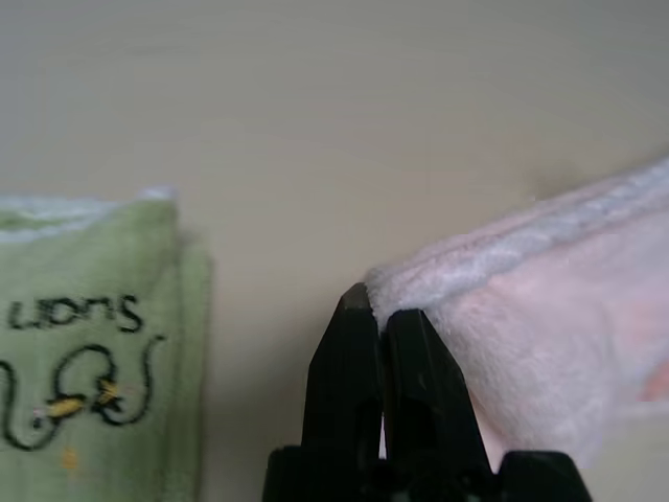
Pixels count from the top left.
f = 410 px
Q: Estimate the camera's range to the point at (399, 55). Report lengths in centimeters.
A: The distance between the lens and the point at (399, 55) is 38.1 cm.
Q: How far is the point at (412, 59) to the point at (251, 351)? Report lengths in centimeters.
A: The straight-line distance between the point at (412, 59) and the point at (251, 351) is 31.5 cm.
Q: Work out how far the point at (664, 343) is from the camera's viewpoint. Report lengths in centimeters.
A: The point at (664, 343) is at a depth of 18.3 cm.
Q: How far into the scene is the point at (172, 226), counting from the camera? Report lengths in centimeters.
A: In this image, the depth of the point at (172, 226) is roughly 17.3 cm.
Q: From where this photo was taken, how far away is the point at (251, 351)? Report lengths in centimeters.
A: The photo places the point at (251, 351) at a depth of 19.6 cm.
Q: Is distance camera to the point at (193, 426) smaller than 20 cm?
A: Yes
